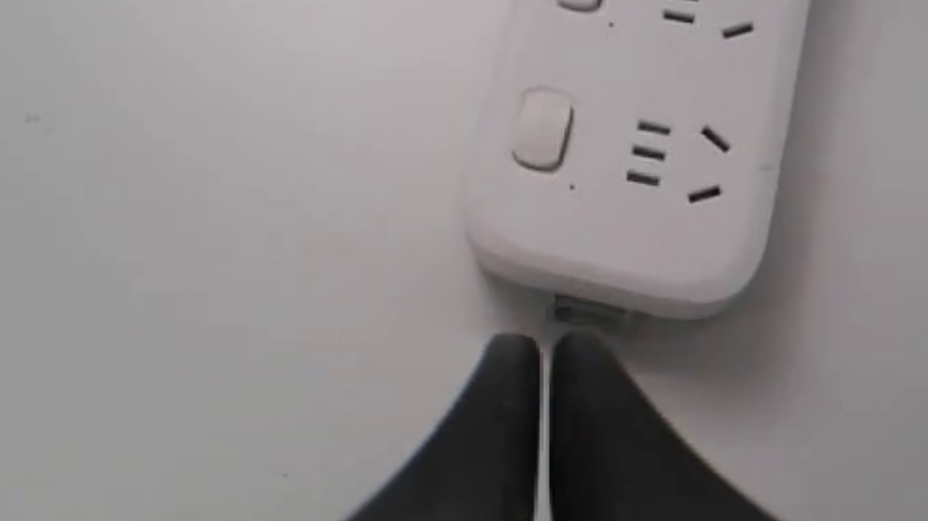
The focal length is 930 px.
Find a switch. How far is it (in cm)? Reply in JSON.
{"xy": [546, 112], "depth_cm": 21.1}
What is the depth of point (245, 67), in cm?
25.1
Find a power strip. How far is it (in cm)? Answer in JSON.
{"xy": [625, 169], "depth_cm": 20.7}
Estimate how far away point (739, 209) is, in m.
0.20
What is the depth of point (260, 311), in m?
0.23
